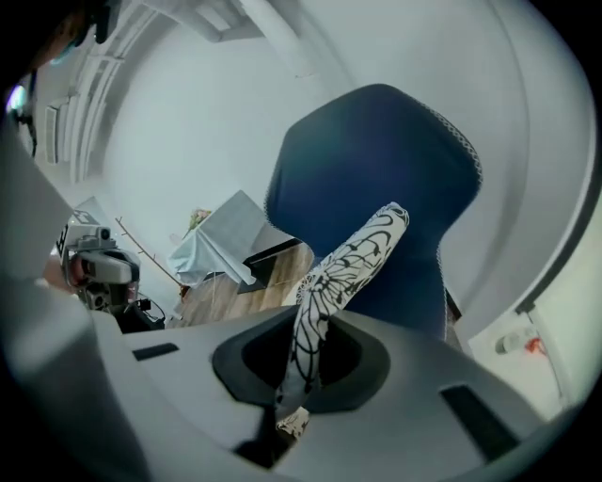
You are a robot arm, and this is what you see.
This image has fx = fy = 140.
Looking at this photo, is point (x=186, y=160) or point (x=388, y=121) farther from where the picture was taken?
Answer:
Farther: point (x=186, y=160)
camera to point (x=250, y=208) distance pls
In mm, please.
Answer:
1181 millimetres or so.
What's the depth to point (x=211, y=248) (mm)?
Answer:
It's about 729 millimetres away.
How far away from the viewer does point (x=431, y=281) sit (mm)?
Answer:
Its depth is about 253 millimetres.
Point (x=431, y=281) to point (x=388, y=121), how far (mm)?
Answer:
Roughly 337 millimetres.
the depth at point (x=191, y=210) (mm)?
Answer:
About 1306 millimetres from the camera.
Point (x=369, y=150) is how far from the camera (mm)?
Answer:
Looks like 217 millimetres.
